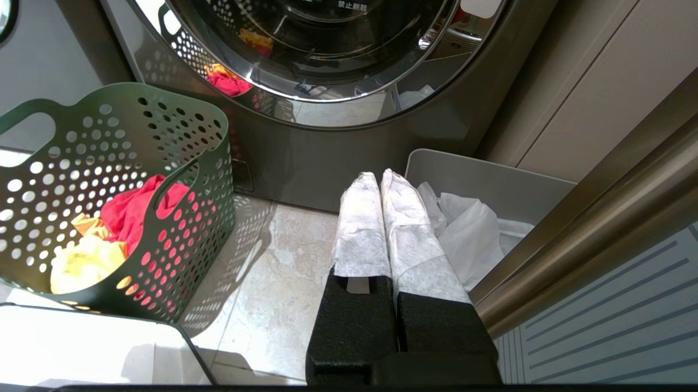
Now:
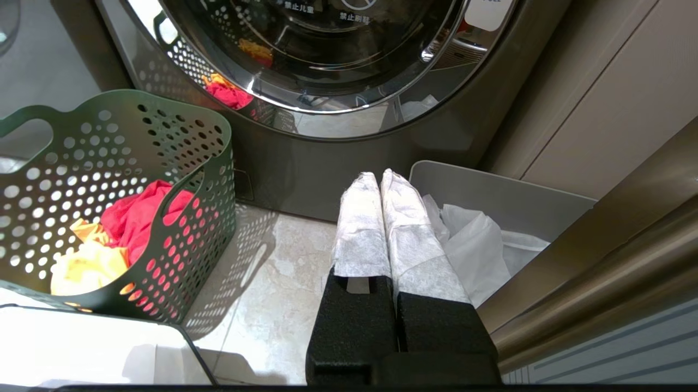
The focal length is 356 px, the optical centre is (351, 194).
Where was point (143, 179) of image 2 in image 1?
[143, 174]
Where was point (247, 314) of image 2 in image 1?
[248, 302]
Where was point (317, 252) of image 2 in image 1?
[316, 242]
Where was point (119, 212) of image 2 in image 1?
[118, 206]
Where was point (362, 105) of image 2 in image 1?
[361, 93]
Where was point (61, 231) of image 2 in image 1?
[63, 225]
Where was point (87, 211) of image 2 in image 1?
[89, 205]
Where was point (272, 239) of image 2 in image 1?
[271, 230]
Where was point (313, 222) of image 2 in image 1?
[312, 213]
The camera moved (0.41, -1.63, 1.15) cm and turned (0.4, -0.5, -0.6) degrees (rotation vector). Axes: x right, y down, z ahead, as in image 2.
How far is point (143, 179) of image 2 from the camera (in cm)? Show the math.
Same point in image 1: (143, 174)
Lens distortion: small
With the camera's turn undone = (143, 174) rotated by (-0.4, 0.5, 0.6) degrees = (147, 174)
Parallax in y = 174 - 179 = -5 px, too small to triangulate
Estimated depth ≈ 77.4 cm
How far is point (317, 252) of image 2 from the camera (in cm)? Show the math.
Same point in image 1: (316, 242)
Lens distortion: small
With the camera's turn undone = (316, 242) rotated by (-0.4, 0.5, 0.6) degrees = (319, 244)
Parallax in y = 244 - 252 = -8 px, too small to triangulate
Estimated depth ≈ 82.8 cm
